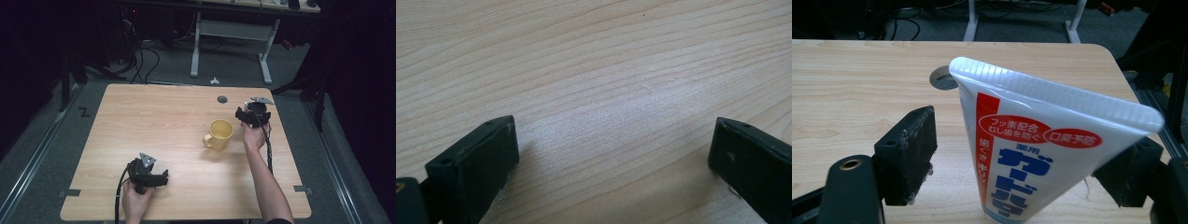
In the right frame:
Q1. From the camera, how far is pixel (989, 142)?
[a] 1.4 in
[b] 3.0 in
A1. b

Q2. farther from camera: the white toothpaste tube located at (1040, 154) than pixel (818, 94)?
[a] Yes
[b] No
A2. b

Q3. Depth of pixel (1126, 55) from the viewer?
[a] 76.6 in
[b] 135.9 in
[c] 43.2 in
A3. c

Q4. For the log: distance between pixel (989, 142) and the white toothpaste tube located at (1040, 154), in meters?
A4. 0.019 m

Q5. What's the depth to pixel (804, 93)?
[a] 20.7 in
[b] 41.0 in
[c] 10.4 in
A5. c

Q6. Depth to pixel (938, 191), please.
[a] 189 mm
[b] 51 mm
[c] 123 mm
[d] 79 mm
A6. a

